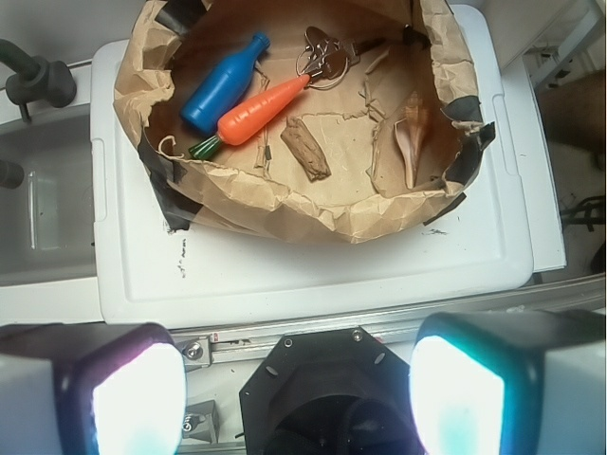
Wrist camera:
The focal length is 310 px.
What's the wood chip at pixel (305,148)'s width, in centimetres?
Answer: Approx. 2.6 centimetres.
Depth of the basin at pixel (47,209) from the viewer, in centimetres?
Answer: Approx. 30.2 centimetres.
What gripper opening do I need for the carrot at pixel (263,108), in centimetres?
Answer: Approx. 2.6 centimetres.
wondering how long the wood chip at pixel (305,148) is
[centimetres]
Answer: Approx. 6.5 centimetres.
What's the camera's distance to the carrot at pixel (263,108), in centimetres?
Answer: Approx. 28.1 centimetres.
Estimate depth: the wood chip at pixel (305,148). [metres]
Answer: Approx. 0.293 metres.
